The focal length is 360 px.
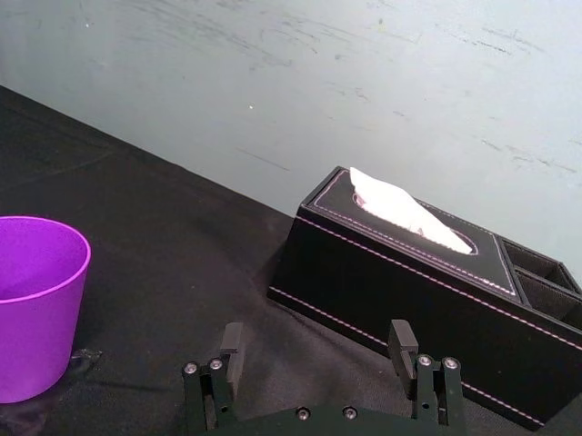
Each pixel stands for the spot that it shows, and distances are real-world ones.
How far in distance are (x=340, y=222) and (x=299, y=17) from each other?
0.480 meters

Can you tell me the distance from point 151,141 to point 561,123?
0.764 meters

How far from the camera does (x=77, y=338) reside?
0.226 metres

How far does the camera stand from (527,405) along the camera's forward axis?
0.269 meters

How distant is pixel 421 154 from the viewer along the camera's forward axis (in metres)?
0.611

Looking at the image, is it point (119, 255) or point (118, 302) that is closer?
point (118, 302)

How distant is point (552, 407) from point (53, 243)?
0.354m

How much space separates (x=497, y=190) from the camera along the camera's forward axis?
1.937ft

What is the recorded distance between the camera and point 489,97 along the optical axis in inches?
21.50

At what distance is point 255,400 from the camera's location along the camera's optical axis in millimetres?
228

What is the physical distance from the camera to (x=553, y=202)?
0.568 m

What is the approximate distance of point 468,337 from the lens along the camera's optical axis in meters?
0.263

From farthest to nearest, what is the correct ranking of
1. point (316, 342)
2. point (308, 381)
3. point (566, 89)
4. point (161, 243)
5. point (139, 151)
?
1. point (566, 89)
2. point (139, 151)
3. point (161, 243)
4. point (316, 342)
5. point (308, 381)

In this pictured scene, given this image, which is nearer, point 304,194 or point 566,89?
point 566,89

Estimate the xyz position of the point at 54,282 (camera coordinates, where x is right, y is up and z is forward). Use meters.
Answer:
(-0.142, -0.034, 0.209)

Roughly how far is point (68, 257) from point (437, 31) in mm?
575

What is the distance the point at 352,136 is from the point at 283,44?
200 millimetres

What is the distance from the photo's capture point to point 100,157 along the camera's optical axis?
0.428 meters

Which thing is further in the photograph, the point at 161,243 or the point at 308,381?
the point at 161,243

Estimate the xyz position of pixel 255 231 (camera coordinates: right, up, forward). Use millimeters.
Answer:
(-43, -8, 398)

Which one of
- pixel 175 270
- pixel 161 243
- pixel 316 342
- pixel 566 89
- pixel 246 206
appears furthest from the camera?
pixel 566 89

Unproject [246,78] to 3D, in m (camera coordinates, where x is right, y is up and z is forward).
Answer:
(-0.089, 0.272, 0.666)

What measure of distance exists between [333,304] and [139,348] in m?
0.147
